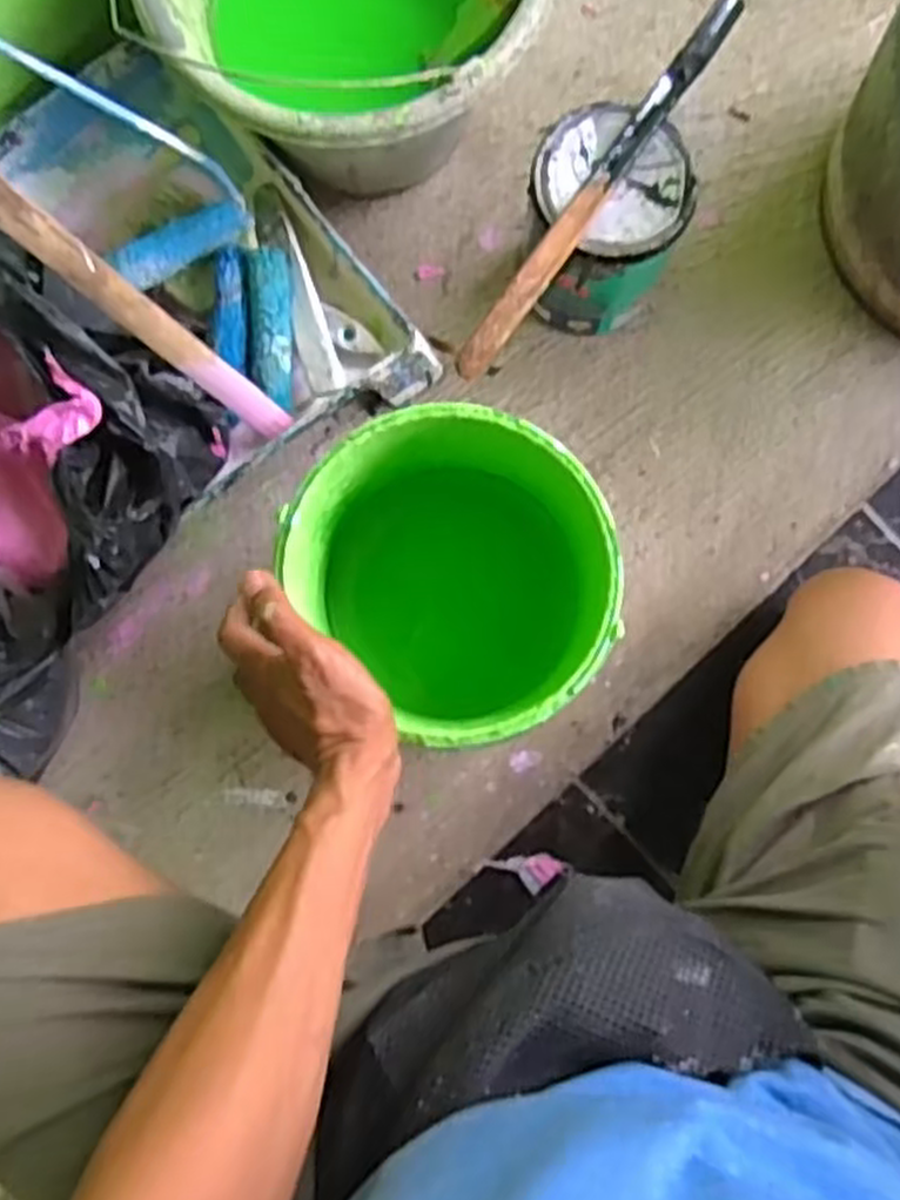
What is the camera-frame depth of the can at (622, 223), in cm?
63.7
